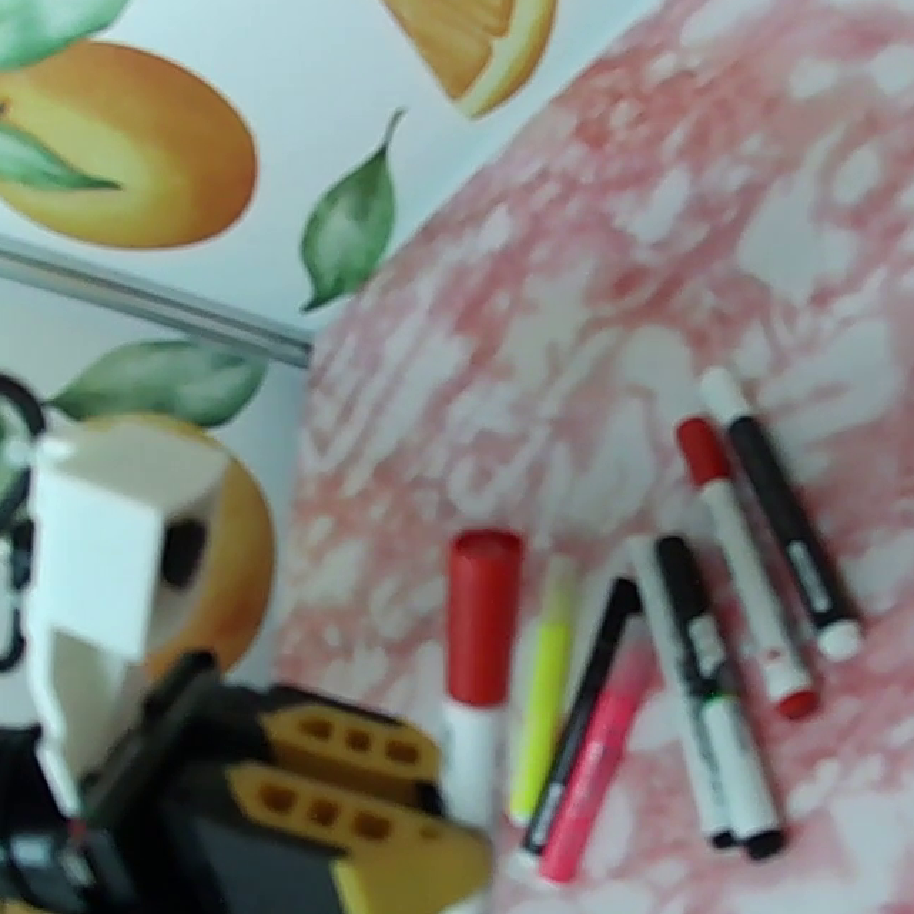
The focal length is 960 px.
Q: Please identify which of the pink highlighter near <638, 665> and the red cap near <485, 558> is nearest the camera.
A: It looks like the red cap is nearer.
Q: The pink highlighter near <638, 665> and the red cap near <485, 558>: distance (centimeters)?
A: About 22.9 centimeters apart.
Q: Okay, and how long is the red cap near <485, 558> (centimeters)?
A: Probably 4.0 centimeters.
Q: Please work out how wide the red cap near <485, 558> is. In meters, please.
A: Probably around 0.015 meters.
